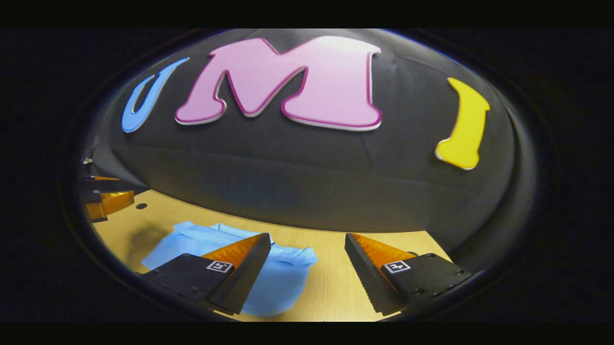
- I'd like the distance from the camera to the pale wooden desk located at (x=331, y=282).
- 22.9 centimeters or so.
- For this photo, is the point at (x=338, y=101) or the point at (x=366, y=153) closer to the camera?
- The point at (x=338, y=101) sits closer.
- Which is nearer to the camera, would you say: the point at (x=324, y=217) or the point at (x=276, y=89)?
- The point at (x=276, y=89), I think.
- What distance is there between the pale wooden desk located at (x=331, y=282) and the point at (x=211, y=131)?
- 43.3 centimeters or so.
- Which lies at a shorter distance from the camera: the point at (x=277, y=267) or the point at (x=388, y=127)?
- I'd say the point at (x=388, y=127).
